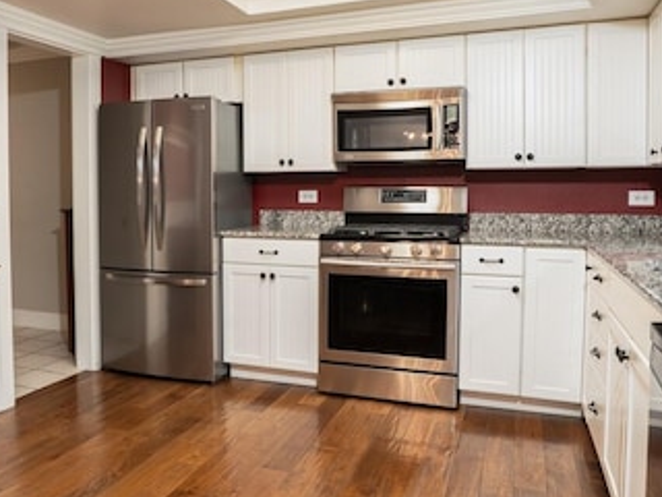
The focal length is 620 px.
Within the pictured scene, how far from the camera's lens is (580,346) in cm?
345

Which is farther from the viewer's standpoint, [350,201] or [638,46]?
[350,201]

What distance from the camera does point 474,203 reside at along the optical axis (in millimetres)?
4078

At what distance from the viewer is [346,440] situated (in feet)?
10.2

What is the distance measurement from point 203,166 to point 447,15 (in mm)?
1654

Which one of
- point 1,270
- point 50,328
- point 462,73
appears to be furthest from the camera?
point 50,328

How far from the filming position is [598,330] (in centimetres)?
287

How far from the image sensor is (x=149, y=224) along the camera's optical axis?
3879mm

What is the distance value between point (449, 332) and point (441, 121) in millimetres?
1210

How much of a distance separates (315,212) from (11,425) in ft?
7.57

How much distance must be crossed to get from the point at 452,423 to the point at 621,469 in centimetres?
123

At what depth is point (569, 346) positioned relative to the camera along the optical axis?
11.4ft

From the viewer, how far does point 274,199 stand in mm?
4420

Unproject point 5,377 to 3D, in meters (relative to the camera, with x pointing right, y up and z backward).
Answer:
(-1.81, -0.72, -3.25)

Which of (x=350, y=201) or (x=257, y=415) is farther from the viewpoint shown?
(x=350, y=201)

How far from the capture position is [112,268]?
13.1ft

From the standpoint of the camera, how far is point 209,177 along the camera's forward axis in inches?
149

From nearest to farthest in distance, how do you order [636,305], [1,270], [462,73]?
[636,305], [1,270], [462,73]

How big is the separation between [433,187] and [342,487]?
2091 millimetres

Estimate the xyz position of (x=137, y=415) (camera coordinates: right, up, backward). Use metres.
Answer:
(-1.05, -0.90, -3.29)

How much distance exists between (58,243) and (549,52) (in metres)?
4.03

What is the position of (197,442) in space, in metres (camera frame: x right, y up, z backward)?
(-0.65, -0.93, -2.99)

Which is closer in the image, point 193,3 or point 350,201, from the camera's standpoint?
point 193,3
